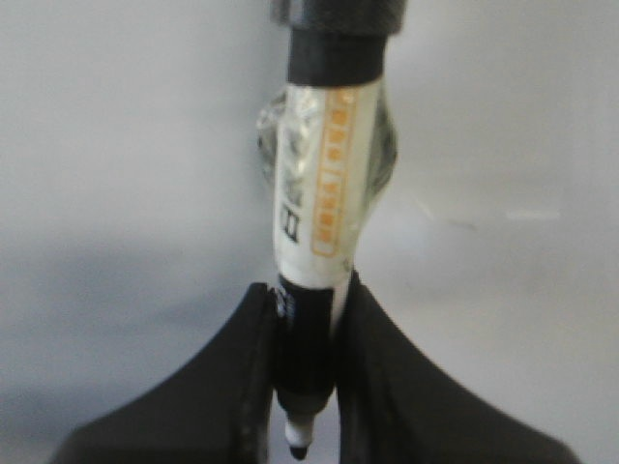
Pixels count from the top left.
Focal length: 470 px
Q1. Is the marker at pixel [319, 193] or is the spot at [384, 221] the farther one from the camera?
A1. the spot at [384, 221]

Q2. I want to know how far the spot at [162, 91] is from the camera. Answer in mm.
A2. about 127 millimetres

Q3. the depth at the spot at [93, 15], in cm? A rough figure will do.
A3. about 12 centimetres

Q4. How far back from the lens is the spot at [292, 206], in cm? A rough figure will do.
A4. about 9 centimetres

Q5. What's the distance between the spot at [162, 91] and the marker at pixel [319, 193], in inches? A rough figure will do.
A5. about 3 inches

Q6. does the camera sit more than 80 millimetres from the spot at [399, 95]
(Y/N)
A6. Y

